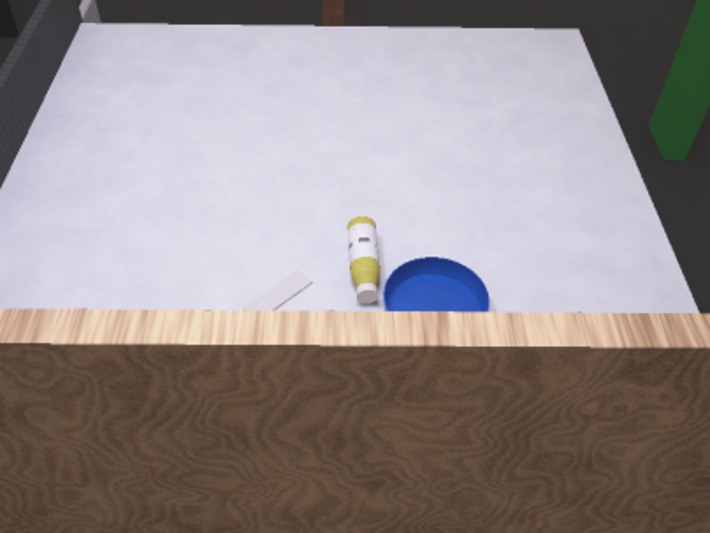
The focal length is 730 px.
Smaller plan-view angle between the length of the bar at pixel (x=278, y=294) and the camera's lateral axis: 45 deg
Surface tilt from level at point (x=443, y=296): 0 deg
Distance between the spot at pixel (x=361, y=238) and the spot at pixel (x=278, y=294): 14.7cm
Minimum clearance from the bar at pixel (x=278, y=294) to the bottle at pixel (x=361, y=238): 5.7cm
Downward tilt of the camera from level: 48 deg
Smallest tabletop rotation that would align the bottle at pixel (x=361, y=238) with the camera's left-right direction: 87 deg
